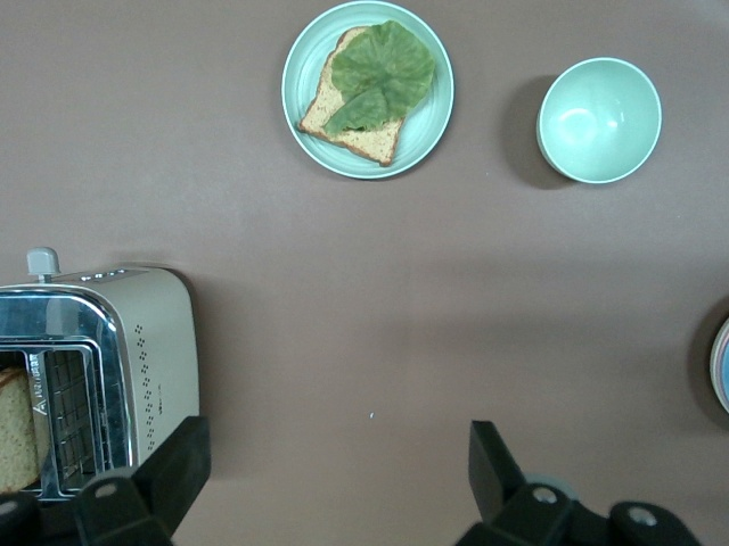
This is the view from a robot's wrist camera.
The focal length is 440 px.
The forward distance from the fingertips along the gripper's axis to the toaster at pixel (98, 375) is 22.1 centimetres.
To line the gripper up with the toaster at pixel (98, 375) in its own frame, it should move 22.9 centimetres left and 4.4 centimetres down.
